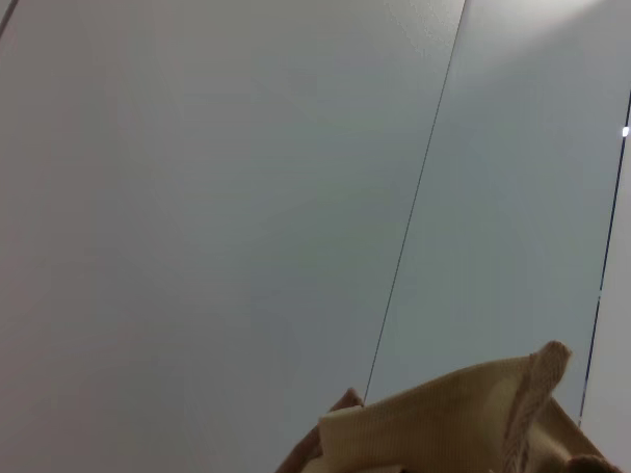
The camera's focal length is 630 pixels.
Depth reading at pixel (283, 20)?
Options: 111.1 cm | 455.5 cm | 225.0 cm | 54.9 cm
54.9 cm
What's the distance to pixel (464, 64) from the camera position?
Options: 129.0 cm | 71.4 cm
71.4 cm
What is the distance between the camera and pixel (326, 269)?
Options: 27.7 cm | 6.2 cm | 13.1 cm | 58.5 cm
58.5 cm
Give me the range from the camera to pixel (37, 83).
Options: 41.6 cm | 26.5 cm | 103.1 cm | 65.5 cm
41.6 cm
